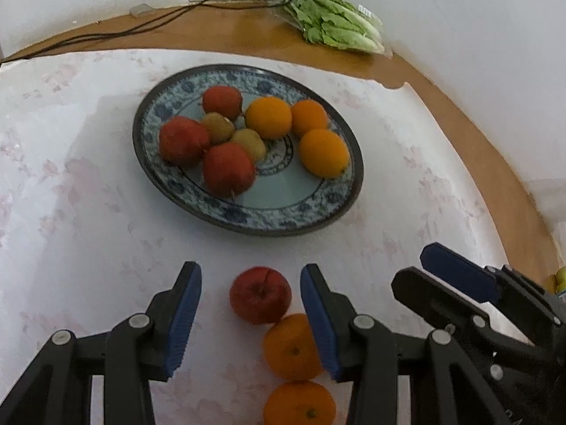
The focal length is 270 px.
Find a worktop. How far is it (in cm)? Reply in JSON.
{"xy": [17, 207], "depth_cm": 13.2}
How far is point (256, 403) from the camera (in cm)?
11.2
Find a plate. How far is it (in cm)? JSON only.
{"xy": [247, 222], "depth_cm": 15.6}
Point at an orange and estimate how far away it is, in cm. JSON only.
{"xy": [291, 347], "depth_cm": 10.7}
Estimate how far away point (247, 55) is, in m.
0.307
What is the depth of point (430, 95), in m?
0.427
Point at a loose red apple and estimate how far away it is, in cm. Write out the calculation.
Pixel: (260, 294)
Opposite edges: (232, 281), (288, 309)
Apparent span = sqrt((288 - 232)^2 + (309 - 281)^2) = 63 px
Real span: about 3.0 cm
Distance from the camera = focal length * real span / apparent span = 270 * 3.0 / 63 = 12.9 cm
